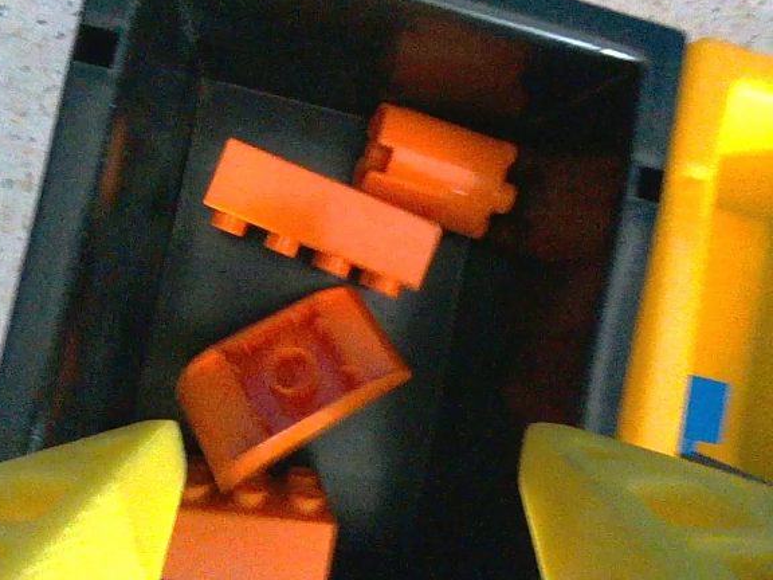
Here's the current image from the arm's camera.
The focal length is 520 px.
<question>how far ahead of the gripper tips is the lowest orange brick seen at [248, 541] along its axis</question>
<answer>Looks like 2.0 cm.</answer>
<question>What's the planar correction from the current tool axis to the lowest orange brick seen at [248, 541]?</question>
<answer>The gripper should go 2.7 cm to the left and 5.6 cm down.</answer>
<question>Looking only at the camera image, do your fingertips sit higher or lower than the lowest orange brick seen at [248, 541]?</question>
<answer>The fingertips are higher in the camera image.</answer>
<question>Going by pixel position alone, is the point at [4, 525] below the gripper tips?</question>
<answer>Yes.</answer>
